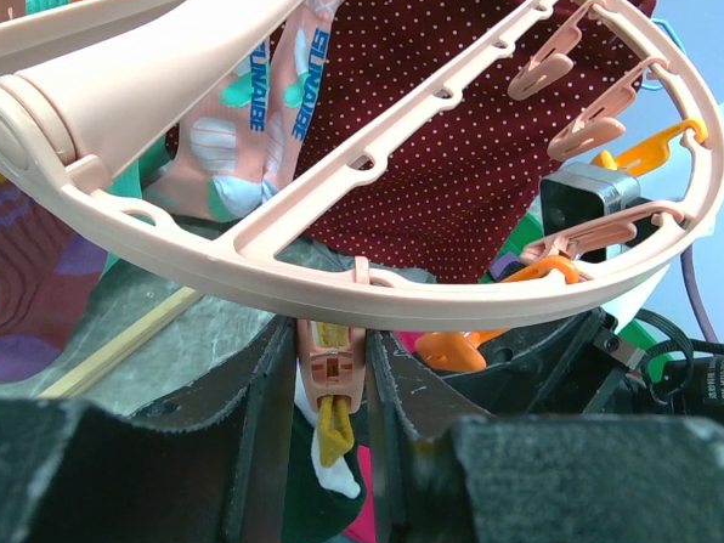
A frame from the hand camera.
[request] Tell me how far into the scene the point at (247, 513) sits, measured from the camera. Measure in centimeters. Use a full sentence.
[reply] From where the picture was taken, the point at (247, 513) is about 6.5 cm away.
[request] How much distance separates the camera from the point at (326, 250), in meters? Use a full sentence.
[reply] From the lens, the point at (326, 250) is about 0.644 m away.
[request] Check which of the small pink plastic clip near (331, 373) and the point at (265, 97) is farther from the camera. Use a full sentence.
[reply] Between the small pink plastic clip near (331, 373) and the point at (265, 97), the more distant from the lens is the point at (265, 97).
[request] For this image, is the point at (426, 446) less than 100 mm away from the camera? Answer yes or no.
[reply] Yes
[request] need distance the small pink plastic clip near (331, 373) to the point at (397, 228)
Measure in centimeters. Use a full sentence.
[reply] The distance separating the small pink plastic clip near (331, 373) and the point at (397, 228) is roughly 45.6 cm.
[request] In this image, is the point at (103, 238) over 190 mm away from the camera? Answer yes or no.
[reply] No
